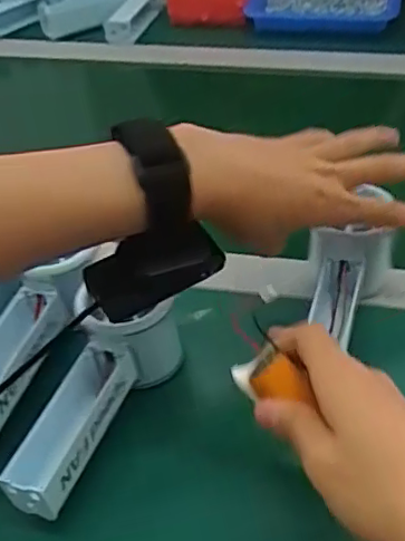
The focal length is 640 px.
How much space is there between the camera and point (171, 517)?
347 millimetres

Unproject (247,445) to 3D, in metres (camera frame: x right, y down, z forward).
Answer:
(0.026, 0.102, 0.365)

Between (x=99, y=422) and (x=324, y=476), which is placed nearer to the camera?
(x=324, y=476)

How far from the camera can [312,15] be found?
2.523 feet

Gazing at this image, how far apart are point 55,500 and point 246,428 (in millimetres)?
115

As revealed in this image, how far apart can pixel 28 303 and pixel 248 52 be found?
0.444 m

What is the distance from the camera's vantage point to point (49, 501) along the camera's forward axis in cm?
31.9

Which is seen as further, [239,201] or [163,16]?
[163,16]

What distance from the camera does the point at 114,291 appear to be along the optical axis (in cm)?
34.0

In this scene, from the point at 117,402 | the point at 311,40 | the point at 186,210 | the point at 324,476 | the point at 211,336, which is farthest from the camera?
the point at 311,40

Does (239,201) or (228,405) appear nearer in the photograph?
(239,201)

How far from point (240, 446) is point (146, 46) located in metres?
0.571

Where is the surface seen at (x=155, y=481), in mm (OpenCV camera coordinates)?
(-27, 122, 363)

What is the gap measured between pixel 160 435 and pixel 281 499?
0.089 m

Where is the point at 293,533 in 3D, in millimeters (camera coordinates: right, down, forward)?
(47, 137, 319)

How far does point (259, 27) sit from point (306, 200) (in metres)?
0.477

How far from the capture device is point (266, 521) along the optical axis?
0.329 m

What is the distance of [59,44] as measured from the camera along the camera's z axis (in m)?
0.792

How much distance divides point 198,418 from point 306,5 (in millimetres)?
580

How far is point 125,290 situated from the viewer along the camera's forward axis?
34.0 cm

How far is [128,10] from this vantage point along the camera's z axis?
816 millimetres

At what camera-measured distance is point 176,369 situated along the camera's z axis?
1.341 ft

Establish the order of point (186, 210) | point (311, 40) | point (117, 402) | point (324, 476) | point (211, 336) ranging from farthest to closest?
point (311, 40)
point (211, 336)
point (117, 402)
point (186, 210)
point (324, 476)
